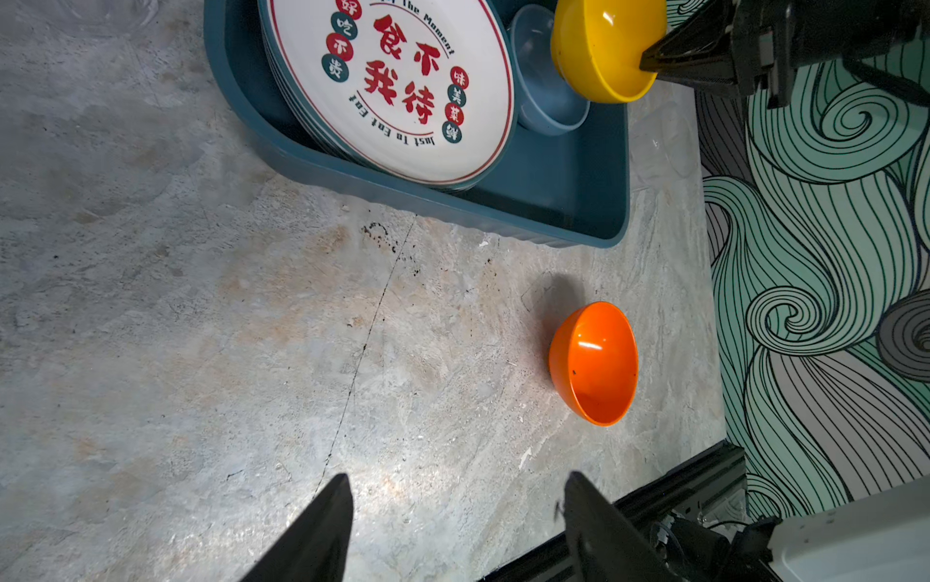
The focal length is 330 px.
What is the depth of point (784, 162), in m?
0.58
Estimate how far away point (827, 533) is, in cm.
29.0
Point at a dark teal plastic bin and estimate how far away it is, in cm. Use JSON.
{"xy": [553, 197], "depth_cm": 37.8}
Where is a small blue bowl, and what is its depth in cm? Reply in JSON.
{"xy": [531, 25], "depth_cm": 33.1}
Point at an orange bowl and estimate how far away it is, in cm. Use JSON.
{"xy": [592, 350], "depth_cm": 36.7}
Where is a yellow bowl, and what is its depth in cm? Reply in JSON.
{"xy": [602, 31], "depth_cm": 29.5}
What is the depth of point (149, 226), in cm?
19.0
